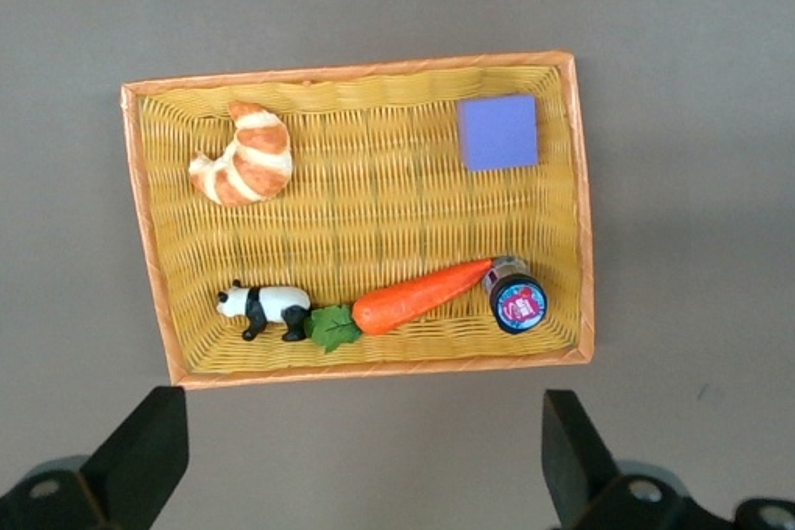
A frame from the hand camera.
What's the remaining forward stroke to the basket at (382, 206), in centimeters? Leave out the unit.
43.5
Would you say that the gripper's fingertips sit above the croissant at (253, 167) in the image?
no
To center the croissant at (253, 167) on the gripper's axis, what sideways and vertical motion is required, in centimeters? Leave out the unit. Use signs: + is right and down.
(-12.4, -5.5)
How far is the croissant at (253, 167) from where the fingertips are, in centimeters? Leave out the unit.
40.7
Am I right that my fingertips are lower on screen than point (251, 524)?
no
